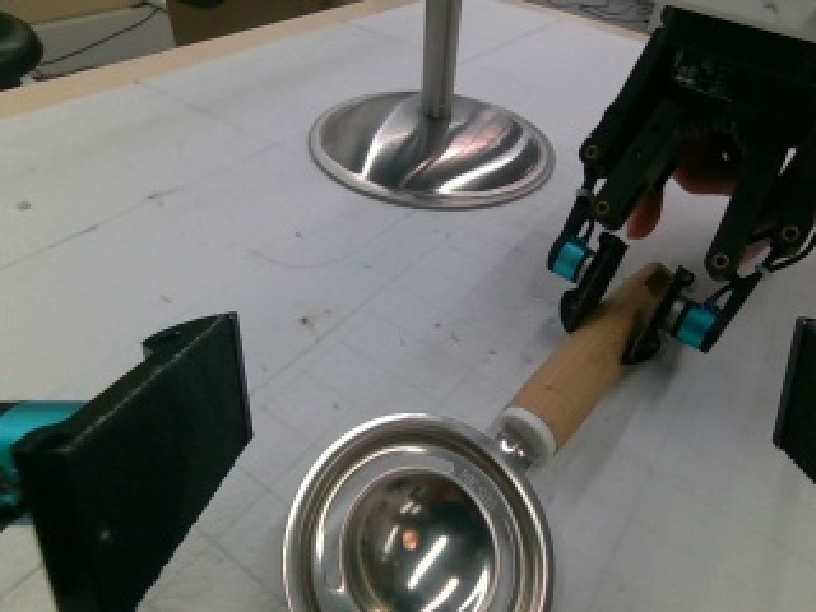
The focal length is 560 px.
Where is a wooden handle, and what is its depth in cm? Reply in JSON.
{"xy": [575, 376], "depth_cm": 19.0}
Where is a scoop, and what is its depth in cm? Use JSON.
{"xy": [416, 536], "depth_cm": 15.8}
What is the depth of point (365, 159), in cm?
30.9
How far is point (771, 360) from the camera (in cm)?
23.3
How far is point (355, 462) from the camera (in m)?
0.17
